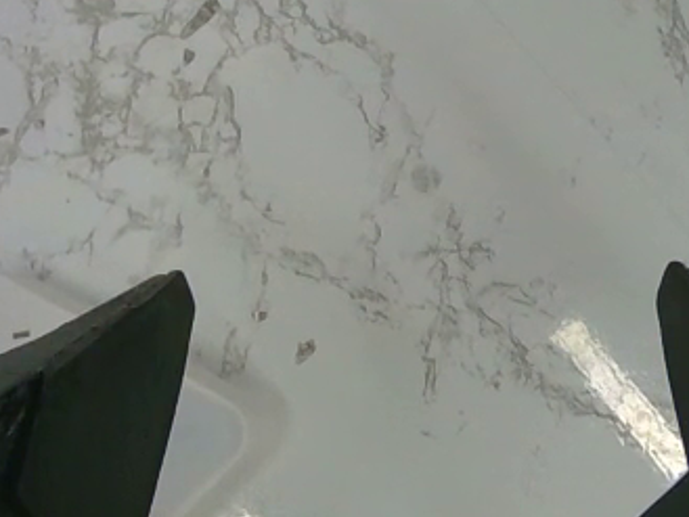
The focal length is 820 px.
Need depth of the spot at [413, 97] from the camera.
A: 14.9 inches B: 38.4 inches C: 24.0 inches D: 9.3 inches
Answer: A
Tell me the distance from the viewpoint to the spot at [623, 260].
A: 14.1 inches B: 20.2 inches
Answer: A
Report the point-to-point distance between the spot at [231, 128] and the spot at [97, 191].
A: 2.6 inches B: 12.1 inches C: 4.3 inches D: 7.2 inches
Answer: A
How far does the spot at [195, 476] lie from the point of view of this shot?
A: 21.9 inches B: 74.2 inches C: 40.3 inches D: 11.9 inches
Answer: D
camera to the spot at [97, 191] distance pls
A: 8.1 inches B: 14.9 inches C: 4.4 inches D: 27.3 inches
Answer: B
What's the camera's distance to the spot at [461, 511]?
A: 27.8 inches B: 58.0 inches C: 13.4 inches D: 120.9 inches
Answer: C
